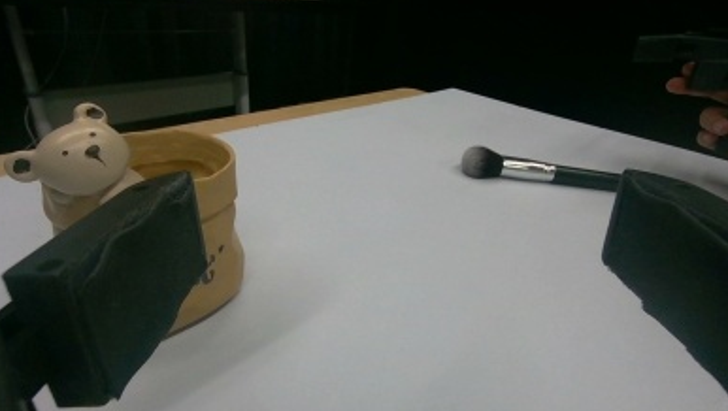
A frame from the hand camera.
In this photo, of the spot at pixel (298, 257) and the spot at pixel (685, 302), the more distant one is the spot at pixel (298, 257).
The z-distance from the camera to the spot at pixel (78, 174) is 141 millimeters.
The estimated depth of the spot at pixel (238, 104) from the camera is 1898 millimeters.
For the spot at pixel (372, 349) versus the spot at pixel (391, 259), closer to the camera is the spot at pixel (372, 349).
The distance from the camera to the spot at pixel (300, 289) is 231 millimeters.
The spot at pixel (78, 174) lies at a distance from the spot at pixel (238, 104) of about 1878 millimeters.
